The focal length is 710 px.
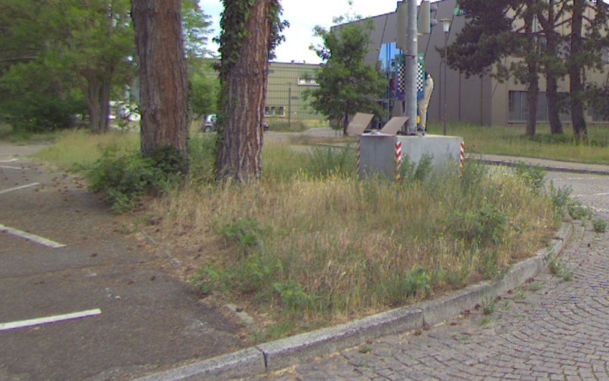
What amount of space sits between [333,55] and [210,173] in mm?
31721

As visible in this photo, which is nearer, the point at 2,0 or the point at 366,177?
the point at 366,177

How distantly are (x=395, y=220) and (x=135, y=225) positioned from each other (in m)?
2.98

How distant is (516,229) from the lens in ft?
25.9

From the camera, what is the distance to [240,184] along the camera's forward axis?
10.7 metres

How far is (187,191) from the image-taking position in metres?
10.3

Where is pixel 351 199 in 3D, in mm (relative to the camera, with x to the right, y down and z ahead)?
(654, 118, 9754)

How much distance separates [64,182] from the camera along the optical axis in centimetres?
1286

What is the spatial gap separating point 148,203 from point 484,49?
83.0 feet

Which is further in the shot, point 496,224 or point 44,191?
point 44,191

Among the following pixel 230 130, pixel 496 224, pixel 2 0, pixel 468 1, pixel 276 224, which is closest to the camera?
pixel 496 224

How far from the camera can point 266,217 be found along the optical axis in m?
8.03

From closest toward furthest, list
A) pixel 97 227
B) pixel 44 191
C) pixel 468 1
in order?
1. pixel 97 227
2. pixel 44 191
3. pixel 468 1

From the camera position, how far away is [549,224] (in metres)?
8.53

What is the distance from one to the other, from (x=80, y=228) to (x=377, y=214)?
333cm

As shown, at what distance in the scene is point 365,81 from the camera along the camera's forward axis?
3911cm

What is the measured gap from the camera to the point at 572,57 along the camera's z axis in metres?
29.4

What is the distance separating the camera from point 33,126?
1579 inches

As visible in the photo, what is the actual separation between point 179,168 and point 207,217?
10.4 ft

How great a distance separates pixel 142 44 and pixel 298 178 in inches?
120

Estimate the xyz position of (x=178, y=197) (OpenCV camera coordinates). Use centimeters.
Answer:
(-160, 7, 983)

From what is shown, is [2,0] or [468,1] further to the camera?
[2,0]

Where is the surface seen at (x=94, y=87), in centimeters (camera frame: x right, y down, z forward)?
(-1364, -671, 5033)
